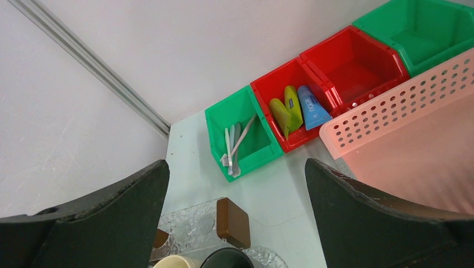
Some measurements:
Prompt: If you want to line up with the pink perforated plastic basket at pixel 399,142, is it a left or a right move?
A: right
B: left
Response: A

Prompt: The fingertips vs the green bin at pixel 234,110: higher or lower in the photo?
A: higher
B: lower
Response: B

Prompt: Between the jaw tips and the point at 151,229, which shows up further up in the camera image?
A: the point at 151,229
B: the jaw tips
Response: B

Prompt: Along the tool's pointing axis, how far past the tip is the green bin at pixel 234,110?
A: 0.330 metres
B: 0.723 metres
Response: A

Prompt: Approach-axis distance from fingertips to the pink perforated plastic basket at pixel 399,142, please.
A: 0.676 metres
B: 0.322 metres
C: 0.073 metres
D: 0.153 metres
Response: D

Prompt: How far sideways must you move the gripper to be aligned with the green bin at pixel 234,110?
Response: Left by 0.008 metres.

